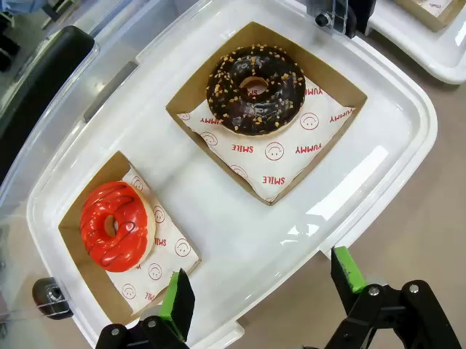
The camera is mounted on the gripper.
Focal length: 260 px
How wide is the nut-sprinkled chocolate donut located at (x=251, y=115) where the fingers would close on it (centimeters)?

~9.2 cm

